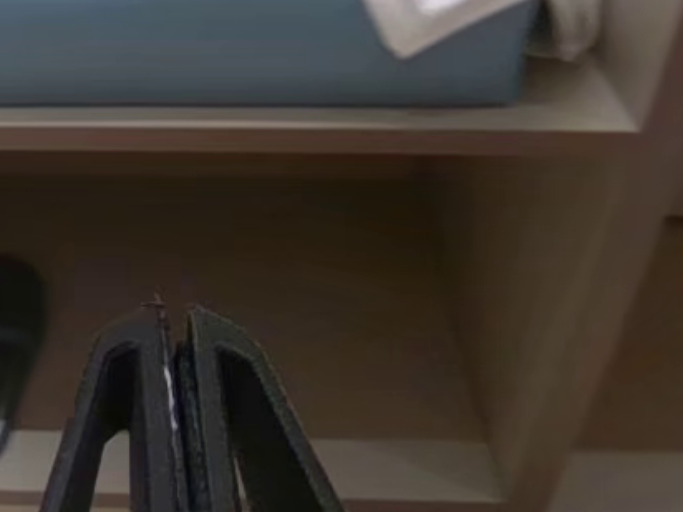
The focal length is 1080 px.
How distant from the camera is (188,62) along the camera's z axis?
27.82 inches

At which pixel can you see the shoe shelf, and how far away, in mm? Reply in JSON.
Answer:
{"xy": [340, 302], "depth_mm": 1134}

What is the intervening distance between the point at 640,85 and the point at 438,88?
0.400 ft

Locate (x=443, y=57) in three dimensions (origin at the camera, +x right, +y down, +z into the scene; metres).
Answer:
(0.058, -0.123, 0.729)

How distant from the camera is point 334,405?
3.334 ft

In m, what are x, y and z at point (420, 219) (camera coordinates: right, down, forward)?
(0.079, -0.039, 1.254)

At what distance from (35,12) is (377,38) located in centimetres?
21.3

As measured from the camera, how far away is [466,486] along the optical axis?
96.0 cm

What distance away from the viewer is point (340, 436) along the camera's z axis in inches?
38.74

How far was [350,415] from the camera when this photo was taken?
1008mm

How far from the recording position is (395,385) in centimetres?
104.7

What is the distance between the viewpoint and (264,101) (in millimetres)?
728

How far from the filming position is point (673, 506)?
3.496 ft
